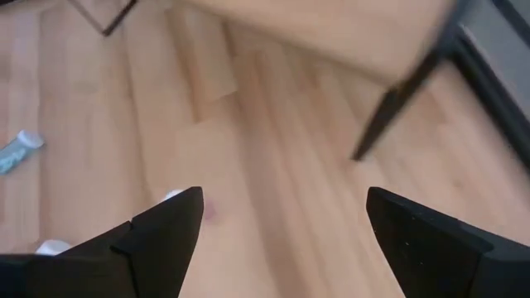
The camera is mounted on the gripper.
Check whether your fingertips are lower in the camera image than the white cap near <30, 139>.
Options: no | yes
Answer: yes
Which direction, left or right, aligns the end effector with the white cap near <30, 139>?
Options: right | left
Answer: left
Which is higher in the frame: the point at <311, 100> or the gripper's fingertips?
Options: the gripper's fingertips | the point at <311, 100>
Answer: the point at <311, 100>
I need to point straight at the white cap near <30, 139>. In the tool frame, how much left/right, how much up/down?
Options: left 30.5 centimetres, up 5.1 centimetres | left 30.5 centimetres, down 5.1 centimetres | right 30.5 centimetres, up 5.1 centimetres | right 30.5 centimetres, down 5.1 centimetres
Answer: left 30.5 centimetres, down 5.1 centimetres
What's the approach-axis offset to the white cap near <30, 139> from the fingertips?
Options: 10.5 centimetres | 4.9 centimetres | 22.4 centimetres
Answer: 22.4 centimetres
